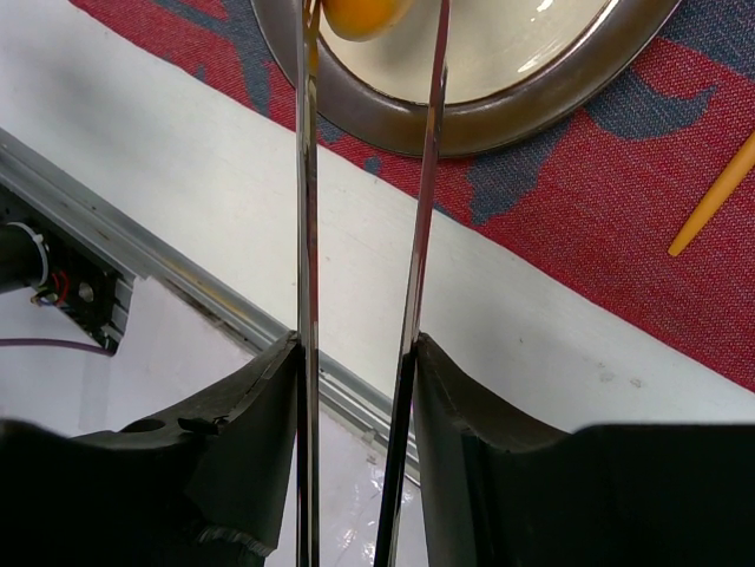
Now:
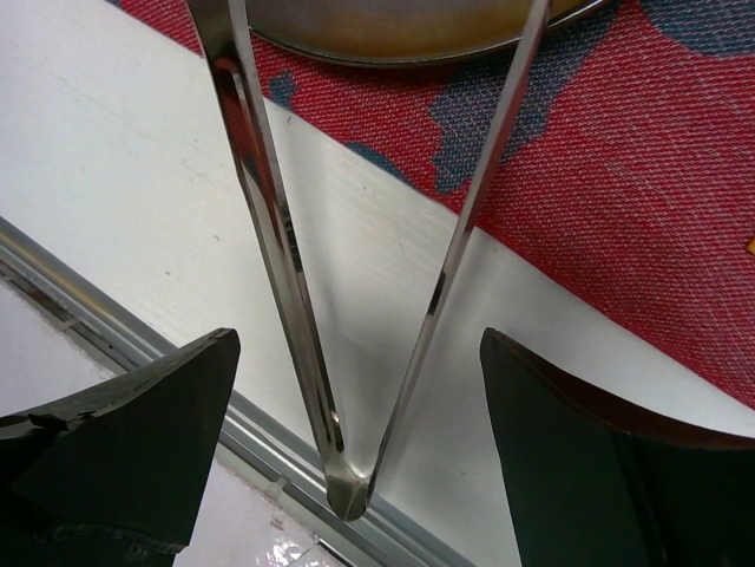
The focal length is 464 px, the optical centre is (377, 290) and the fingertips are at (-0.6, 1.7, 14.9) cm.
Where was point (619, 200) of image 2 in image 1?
[585, 225]
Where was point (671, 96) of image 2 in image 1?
[610, 163]
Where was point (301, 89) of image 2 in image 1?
[384, 165]
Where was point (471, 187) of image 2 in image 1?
[493, 221]
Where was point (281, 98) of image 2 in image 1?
[372, 170]
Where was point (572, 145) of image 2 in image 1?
[554, 194]
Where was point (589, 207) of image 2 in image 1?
[567, 230]
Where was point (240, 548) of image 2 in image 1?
[344, 481]
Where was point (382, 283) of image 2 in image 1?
[440, 284]
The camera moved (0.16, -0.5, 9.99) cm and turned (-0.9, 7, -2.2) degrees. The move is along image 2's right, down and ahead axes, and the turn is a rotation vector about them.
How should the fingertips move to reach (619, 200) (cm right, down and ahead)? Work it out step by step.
Same point in image 1: (585, 225)
Lens distortion: small
Corrected for the turn = (585, 225) rotated by (0.9, -7, 2.2) degrees = (523, 227)
Disparity in x = 523 − 619 = -96 px
Pixels from centre = 523 − 377 = 146 px
Depth = (focal length × move right − pixels from centre × move ahead) ÷ disparity = (464 × 0.16 − 146 × 9.99) ÷ (-96) = (74.24 − 1458.54) ÷ (-96) = -1384.3 ÷ (-96) = 14.4 cm
Right of the camera ≈ 7.6 cm
Down from the camera ≈ -2.9 cm
From the fingertips = (right, down, depth) − fingertips = (7.6, -2.9, 14.4) − (-0.6, 1.7, 14.9) = (8.2, -4.6, -0.5) cm
Between the fingers? no
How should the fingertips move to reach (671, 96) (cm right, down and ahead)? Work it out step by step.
Same point in image 1: (610, 163)
Lens distortion: small
Corrected for the turn = (610, 163) rotated by (0.9, -7, 2.2) degrees = (548, 169)
Disparity in x = 548 − 671 = -123 px
Pixels from centre = 548 − 377 = 171 px
Depth = (focal length × move right − pixels from centre × move ahead) ÷ disparity = (464 × 0.16 − 171 × 9.99) ÷ (-123) = (74.24 − 1708.29) ÷ (-123) = -1634.05 ÷ (-123) = 13.3 cm
Right of the camera ≈ 8.6 cm
Down from the camera ≈ -5.7 cm
From the fingertips = (right, down, depth) − fingertips = (8.6, -5.7, 13.3) − (-0.6, 1.7, 14.9) = (9.2, -7.4, -1.6) cm
Between the fingers? no
